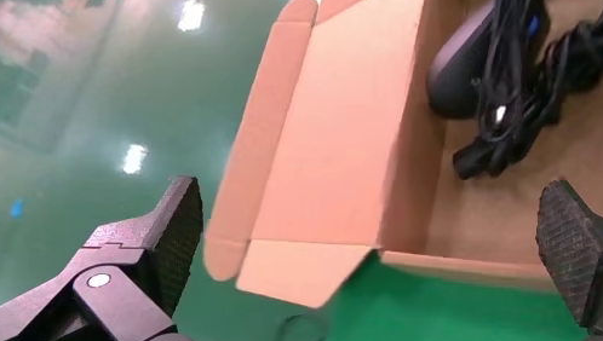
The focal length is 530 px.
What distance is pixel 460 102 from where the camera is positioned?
0.339m

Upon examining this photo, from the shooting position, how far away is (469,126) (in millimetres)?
363

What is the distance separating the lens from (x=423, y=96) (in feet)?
1.185

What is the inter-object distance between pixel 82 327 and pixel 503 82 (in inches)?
10.85

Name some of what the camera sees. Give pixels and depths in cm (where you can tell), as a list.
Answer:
- box (597,173)
- black mouse (459,63): 32.8 cm

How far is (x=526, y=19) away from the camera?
0.300 meters

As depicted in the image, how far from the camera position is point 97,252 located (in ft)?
0.394

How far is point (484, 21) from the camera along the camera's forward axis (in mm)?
320

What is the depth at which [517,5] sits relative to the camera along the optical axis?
30.0 cm

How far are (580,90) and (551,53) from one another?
3.5 centimetres

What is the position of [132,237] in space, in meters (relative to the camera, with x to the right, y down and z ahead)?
(-0.039, 0.016, 0.126)

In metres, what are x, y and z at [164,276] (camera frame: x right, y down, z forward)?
(-0.032, 0.025, 0.125)

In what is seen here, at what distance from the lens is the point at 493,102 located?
312mm
